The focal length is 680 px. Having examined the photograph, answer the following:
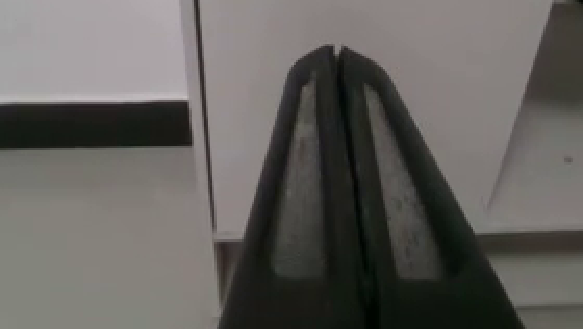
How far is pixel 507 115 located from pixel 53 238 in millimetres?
487

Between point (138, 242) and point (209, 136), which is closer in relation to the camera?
point (209, 136)

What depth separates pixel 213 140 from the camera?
18.57 inches

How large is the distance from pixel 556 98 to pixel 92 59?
49.7cm

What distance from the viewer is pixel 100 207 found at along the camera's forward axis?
761 mm

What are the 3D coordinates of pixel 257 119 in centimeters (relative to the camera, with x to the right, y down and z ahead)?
(-2.4, -3.1, 46.3)

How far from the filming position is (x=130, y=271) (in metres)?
0.71

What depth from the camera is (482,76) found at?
462 mm

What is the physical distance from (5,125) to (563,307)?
2.081 ft

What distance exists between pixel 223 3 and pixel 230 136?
0.11 m

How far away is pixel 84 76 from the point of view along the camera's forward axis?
29.68 inches

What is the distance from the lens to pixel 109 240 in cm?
73.2

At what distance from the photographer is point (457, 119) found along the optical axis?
1.604 feet

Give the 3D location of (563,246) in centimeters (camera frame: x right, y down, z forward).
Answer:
(28.1, 8.4, 72.2)

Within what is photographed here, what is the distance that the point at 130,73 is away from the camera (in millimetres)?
756

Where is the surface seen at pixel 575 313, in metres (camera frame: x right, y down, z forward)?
(0.280, 0.146, 0.695)

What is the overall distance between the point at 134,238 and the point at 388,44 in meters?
0.41

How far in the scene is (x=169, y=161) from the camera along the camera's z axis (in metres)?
0.81

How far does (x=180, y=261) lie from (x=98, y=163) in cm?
17.3
